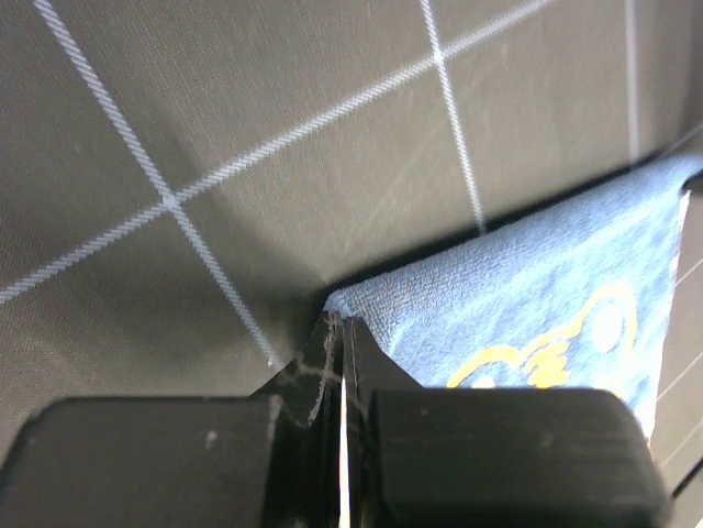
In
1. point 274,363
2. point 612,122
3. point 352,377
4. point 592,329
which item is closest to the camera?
point 352,377

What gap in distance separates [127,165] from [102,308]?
4.2 centimetres

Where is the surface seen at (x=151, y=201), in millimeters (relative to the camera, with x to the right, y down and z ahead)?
(-57, -18, 122)

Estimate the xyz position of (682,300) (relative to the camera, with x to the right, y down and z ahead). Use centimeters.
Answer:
(24.7, 2.6, 31.9)

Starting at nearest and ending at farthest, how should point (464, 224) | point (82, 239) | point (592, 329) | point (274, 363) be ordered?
1. point (82, 239)
2. point (274, 363)
3. point (464, 224)
4. point (592, 329)

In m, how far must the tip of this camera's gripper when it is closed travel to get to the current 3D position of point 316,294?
0.016

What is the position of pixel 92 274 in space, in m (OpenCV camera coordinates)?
(-0.073, 0.002, 0.120)

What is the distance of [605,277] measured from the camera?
234 mm

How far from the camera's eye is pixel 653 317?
0.910ft

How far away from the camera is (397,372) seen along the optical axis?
0.090m

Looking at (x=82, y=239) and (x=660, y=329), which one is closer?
(x=82, y=239)

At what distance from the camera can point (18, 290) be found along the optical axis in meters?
0.113

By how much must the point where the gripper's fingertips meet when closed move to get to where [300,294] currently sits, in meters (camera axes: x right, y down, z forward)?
(-0.015, -0.008, 0.006)

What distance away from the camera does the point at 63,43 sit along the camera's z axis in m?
0.102

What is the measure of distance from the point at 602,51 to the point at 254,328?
19.4cm

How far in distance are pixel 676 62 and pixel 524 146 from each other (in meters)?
0.114

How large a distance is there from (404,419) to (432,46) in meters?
0.149

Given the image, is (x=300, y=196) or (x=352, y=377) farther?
(x=300, y=196)

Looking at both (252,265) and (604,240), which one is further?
(604,240)

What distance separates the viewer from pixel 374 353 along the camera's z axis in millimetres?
102

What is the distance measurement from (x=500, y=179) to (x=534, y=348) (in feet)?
0.304

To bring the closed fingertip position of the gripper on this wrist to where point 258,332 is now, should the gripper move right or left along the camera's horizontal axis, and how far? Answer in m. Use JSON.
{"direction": "left", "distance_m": 0.030}

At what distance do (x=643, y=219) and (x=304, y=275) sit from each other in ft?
0.633

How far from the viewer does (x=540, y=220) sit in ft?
0.650

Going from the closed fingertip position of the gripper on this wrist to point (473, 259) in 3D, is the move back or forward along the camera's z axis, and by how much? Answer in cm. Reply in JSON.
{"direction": "forward", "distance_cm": 3.1}

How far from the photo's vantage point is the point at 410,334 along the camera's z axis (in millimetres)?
172

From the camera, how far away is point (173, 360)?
13.9 centimetres
